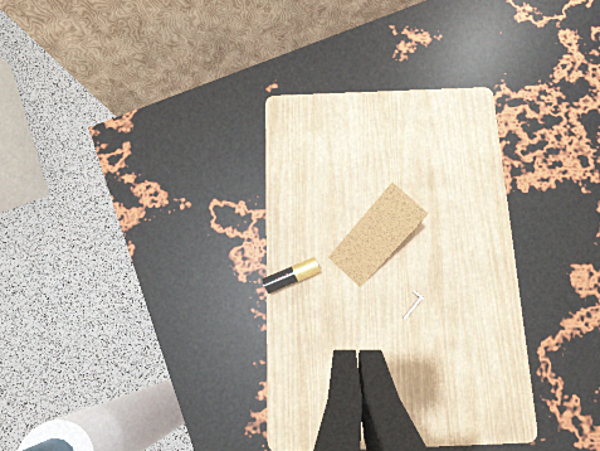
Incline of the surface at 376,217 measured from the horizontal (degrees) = 26
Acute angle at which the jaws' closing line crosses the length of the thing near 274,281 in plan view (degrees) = 23
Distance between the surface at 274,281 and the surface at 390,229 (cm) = 15.2
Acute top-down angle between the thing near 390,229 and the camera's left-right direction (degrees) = 45
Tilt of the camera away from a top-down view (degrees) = 17
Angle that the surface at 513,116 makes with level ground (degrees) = 0
